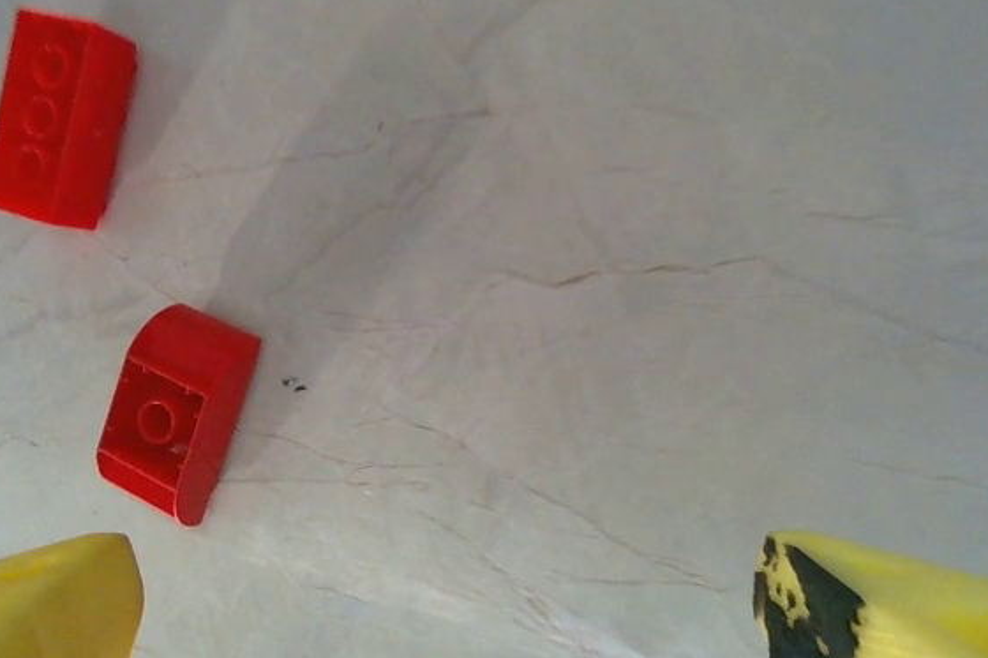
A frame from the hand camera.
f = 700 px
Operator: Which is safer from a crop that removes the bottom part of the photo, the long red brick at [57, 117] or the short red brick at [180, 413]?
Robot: The long red brick
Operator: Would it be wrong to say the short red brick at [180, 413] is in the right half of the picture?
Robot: Yes
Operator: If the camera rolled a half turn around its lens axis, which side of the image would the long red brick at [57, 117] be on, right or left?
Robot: Right
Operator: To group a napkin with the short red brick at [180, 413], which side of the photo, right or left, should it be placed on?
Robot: Left
